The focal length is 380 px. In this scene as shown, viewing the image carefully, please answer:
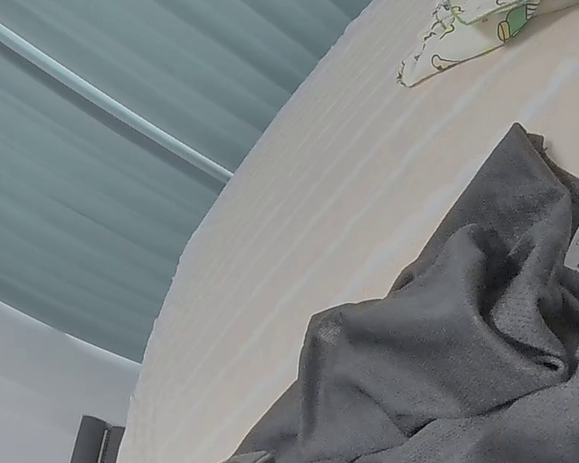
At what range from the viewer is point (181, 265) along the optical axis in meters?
1.515

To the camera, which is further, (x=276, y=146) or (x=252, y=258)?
(x=276, y=146)

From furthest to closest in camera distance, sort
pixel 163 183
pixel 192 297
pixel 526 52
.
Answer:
pixel 163 183 > pixel 192 297 > pixel 526 52

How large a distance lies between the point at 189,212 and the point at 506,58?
1823 millimetres

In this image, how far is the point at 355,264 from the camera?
29.5 cm

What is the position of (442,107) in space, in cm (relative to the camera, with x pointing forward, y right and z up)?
(30.1, 12.3, 10.8)

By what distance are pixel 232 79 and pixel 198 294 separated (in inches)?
41.13

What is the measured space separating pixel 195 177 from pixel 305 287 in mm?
1581

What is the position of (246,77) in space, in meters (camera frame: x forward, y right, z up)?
(1.592, -0.200, 0.621)

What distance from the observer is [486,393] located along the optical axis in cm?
12.0

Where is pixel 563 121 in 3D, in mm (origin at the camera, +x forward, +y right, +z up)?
(170, 144, 66)

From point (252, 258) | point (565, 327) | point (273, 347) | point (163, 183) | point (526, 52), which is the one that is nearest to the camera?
point (565, 327)

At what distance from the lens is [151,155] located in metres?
1.801

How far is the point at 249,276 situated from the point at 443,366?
426 mm

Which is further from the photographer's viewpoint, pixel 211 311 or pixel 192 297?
pixel 192 297

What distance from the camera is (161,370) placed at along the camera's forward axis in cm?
89.0

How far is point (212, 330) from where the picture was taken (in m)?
0.603

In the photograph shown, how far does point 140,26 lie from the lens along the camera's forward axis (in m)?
1.498

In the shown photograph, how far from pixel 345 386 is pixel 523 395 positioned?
0.104 m

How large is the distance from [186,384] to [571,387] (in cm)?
60.6

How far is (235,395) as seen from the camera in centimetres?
39.6

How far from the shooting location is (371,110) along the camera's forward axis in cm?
46.0

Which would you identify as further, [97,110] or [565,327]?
[97,110]
